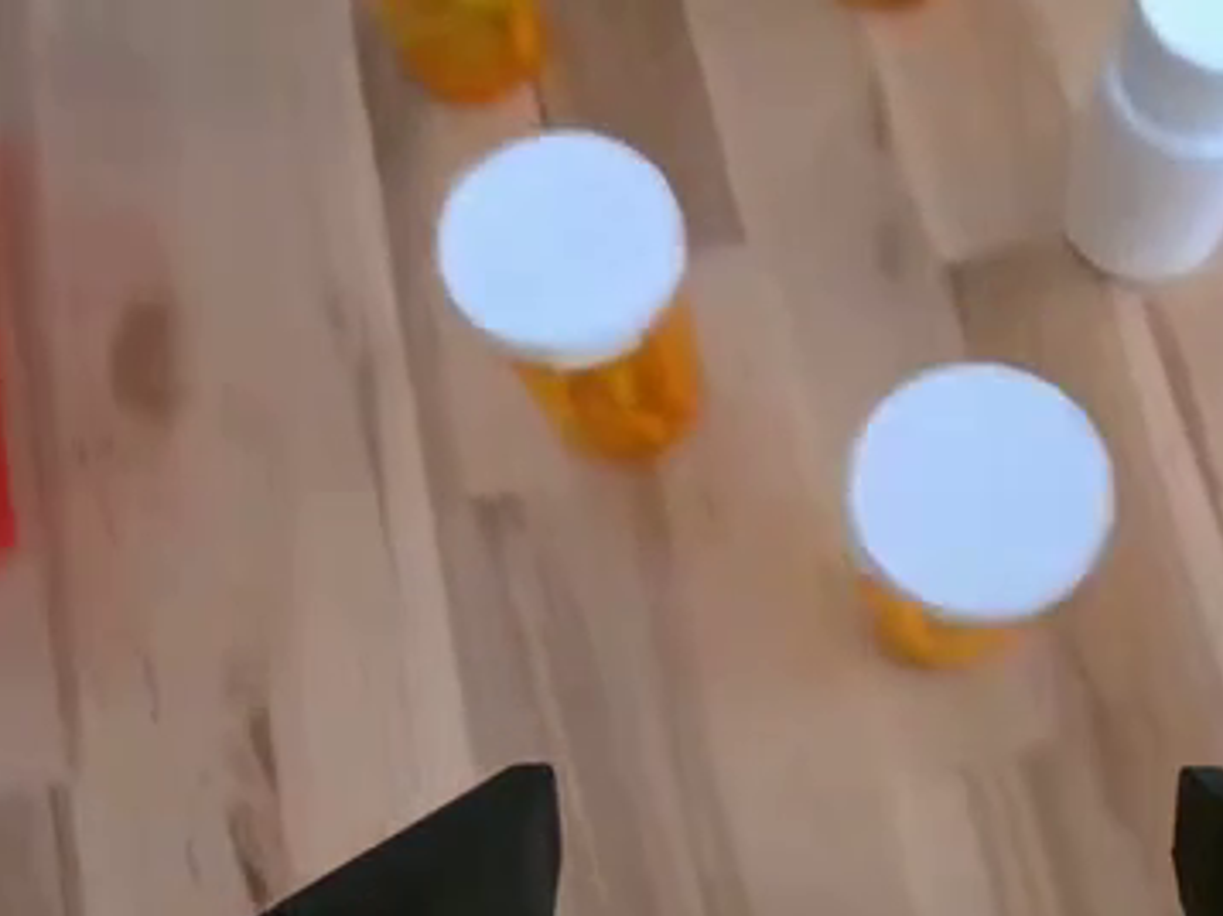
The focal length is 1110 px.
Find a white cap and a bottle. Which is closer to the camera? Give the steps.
White cap: pixel (982, 476), depth ≈ 18.4 cm
Bottle: pixel (1187, 117), depth ≈ 20.8 cm
Comparison: 18.4 < 20.8
Answer: white cap
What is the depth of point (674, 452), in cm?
25.9
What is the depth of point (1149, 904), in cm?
23.0
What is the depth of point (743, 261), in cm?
27.0
